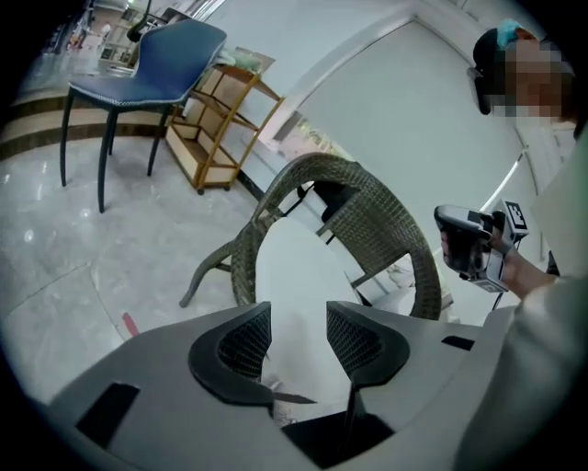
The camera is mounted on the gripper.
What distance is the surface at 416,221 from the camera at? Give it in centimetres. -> approximately 91.2 cm
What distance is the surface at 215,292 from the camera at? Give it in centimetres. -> approximately 46.7 cm
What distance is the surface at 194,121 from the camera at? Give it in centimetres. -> approximately 78.5 cm
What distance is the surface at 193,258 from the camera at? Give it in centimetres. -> approximately 48.1 cm
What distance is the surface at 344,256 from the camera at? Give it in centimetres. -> approximately 101.3 cm
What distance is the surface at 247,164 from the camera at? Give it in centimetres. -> approximately 100.1 cm
